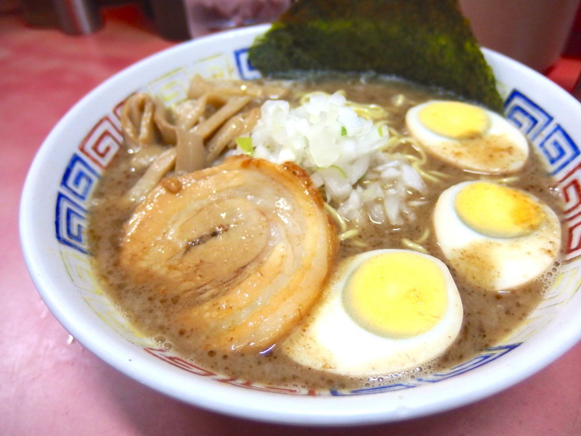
Question: What would a ruler say the egg white seen at (365, 345) is, lengthwise? Use cm. Leave out the unit.
Answer: 5.4

Question: From this photo, how wide is the egg yolk seen at (396, 295)? Use cm. Leave out the unit.
Answer: 3.2

Question: Would you mind estimating how wide the halved boiled egg seen at (379, 315) is? Use cm. Leave out the unit.
Answer: 3.7

Question: The sliced chashu pork seen at (235, 248): how wide? Use cm. Leave out the unit.
Answer: 7.2

Question: The halved boiled egg seen at (379, 315): how long? Use cm. Leave out the unit.
Answer: 5.5

